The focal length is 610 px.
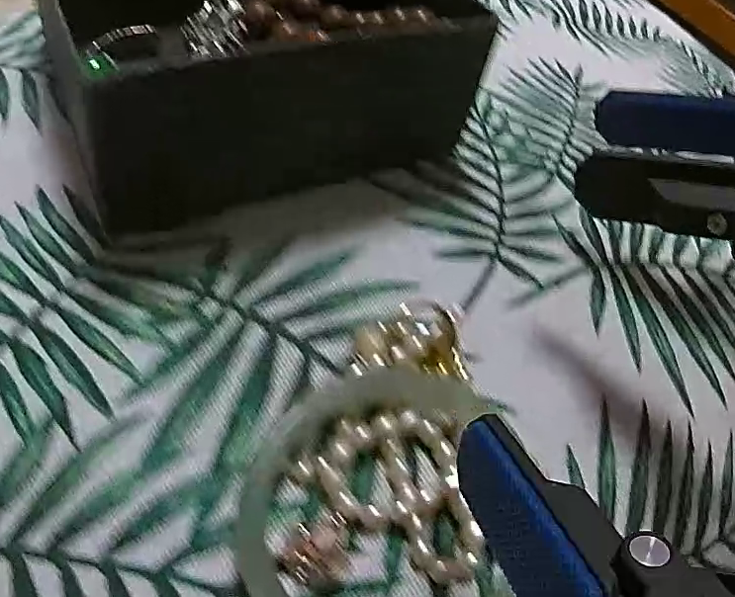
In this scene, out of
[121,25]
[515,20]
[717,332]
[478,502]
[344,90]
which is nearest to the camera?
[478,502]

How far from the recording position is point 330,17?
0.23 metres

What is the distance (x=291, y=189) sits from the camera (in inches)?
7.32

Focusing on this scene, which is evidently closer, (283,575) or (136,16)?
(283,575)

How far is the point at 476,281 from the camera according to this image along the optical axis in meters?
0.18

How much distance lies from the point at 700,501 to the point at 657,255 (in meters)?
0.09

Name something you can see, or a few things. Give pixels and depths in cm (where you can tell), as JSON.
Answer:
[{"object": "pale green bangle", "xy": [357, 532]}, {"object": "pearl string", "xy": [402, 487]}, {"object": "black open box", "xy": [279, 136], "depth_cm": 16.4}]

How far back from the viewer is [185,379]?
144 millimetres

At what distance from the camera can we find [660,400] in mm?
174

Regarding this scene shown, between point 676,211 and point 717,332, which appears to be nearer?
point 676,211

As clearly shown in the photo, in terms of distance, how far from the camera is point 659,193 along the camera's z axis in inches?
5.27

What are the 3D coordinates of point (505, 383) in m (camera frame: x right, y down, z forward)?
(0.039, 0.023, 0.166)

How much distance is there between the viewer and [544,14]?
1.040ft

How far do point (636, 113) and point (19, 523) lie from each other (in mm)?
198

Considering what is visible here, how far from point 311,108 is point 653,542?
0.439ft

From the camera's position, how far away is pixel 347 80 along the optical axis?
16.0 cm

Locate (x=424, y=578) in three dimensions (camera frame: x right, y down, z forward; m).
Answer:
(0.016, 0.064, 0.130)

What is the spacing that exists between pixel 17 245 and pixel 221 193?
0.06 meters
